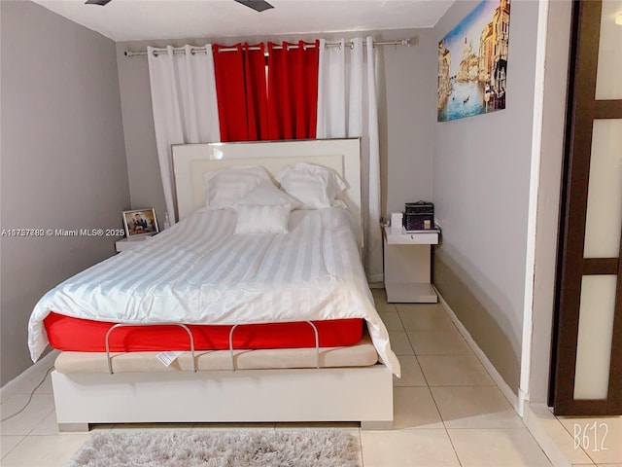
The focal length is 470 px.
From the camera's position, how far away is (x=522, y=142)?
2.15 metres

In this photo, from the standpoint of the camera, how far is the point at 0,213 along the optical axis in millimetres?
2654

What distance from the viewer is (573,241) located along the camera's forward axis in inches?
77.8

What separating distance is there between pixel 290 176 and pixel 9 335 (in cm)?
225

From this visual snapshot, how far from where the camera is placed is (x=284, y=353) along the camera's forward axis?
2.10 metres

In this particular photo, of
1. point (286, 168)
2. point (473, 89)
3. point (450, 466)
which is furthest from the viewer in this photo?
point (286, 168)

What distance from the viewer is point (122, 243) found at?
3824 mm

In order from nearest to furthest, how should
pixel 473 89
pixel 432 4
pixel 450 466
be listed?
pixel 450 466 < pixel 473 89 < pixel 432 4

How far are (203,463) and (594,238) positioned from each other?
1904 mm

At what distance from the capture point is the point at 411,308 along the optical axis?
3.72 m

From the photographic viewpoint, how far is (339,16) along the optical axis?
354 cm

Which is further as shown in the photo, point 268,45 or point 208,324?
point 268,45

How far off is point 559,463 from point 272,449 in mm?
1162

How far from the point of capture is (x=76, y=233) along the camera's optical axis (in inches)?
134

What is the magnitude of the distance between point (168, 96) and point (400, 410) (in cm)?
316

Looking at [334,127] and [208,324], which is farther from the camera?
[334,127]

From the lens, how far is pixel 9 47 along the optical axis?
9.10 ft

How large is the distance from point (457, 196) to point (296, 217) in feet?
3.89

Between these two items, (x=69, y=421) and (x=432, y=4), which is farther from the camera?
(x=432, y=4)

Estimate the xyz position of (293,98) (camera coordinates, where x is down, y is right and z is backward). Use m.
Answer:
(-1.17, -0.15, -4.05)

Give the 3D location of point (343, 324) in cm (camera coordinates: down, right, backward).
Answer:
(40, 14, -208)

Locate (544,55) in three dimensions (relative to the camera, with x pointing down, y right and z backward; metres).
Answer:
(-0.72, 0.95, -1.91)

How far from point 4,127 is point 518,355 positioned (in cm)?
305
